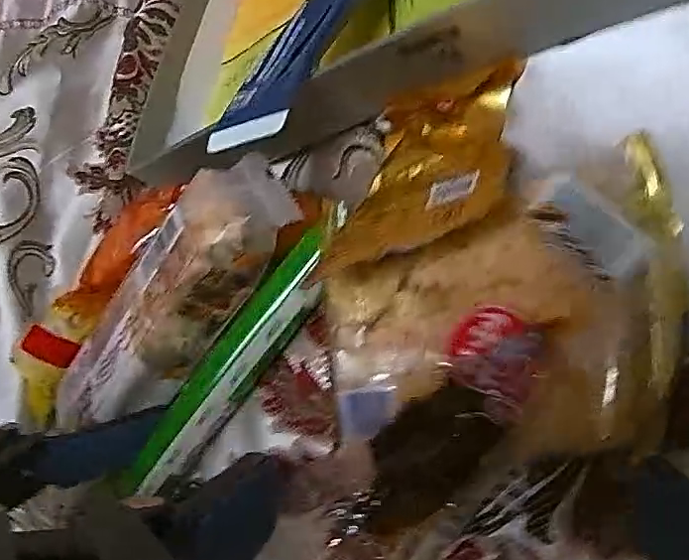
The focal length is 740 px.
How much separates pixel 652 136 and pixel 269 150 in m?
0.170

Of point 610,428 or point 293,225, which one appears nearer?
point 610,428

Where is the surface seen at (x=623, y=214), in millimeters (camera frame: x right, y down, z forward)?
(70, -17, 177)

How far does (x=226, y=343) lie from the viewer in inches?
10.02

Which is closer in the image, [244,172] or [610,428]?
[610,428]

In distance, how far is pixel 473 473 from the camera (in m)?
0.190

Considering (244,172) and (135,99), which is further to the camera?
(135,99)

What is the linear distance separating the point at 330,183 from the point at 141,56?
216 millimetres

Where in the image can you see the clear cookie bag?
(493, 362)

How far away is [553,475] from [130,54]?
372 mm

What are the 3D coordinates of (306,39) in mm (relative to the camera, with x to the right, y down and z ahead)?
(-16, -94, 279)

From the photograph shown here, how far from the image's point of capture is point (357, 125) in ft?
0.960

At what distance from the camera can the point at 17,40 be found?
513mm

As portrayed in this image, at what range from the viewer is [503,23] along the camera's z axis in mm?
219

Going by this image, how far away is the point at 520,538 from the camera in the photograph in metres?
0.181

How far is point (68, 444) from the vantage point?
24.9 centimetres

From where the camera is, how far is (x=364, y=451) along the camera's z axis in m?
0.213
